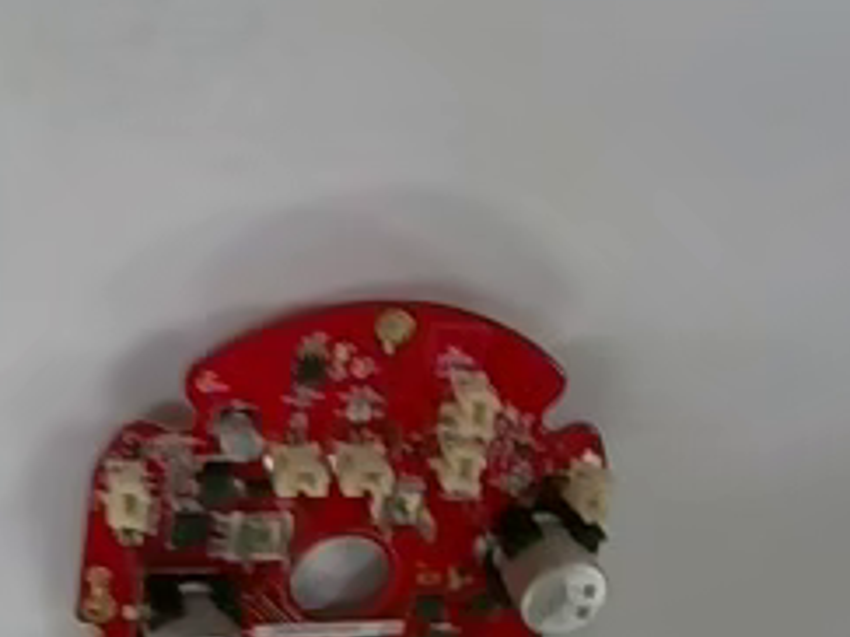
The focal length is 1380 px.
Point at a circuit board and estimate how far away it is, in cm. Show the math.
Location: (330, 495)
Endpoints: (93, 490), (597, 546)
Size in pixels = sqrt((597 - 93)^2 + (546 - 490)^2) = 507 px
True size: about 8.8 cm
Distance = focal length * true size / size in pixels = 1380 * 8.8 / 507 = 24.0 cm
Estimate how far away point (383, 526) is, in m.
0.234
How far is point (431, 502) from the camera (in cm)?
23.5
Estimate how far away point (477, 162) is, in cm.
22.9
